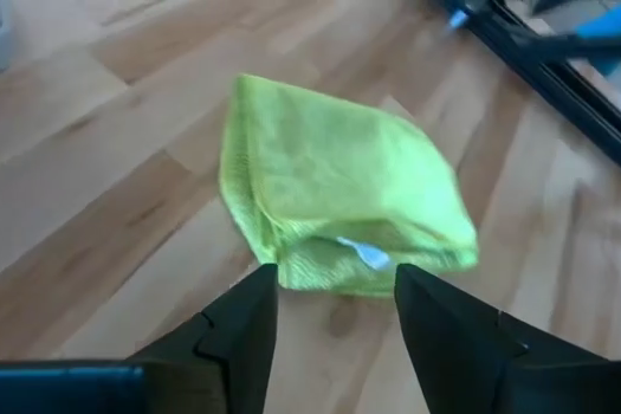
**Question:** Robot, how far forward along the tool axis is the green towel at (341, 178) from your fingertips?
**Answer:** approx. 16.6 cm

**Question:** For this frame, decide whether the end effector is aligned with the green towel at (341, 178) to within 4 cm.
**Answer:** yes

